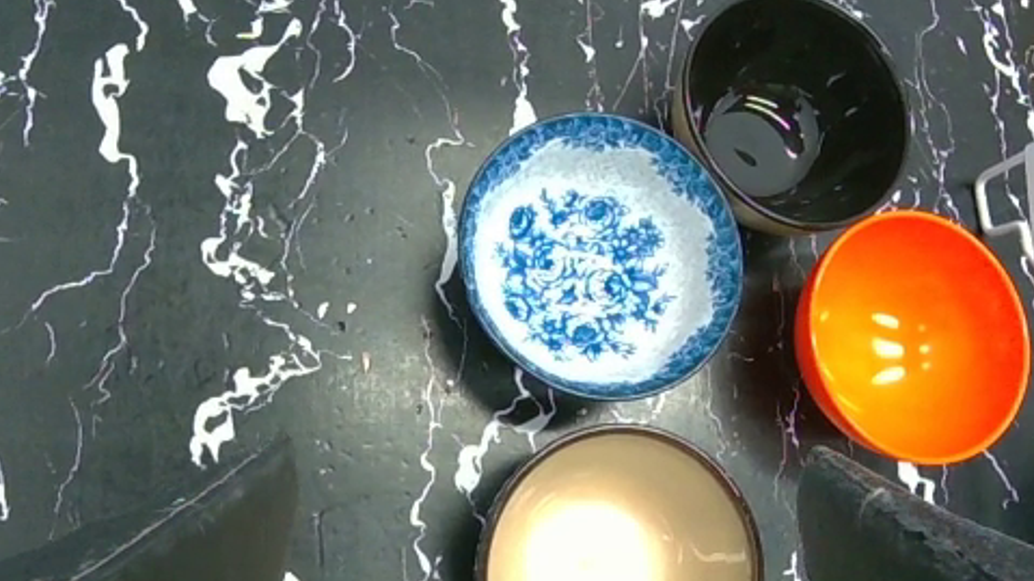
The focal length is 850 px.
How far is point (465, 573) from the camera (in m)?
0.356
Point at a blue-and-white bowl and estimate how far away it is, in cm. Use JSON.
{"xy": [601, 249], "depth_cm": 38.3}
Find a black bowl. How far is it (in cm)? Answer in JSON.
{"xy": [793, 109], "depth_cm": 40.7}
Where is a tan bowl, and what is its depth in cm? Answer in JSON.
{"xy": [620, 551], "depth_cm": 36.5}
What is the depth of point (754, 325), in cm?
41.1
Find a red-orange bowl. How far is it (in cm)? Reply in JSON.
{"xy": [912, 335], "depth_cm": 40.3}
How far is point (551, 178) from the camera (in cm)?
36.8
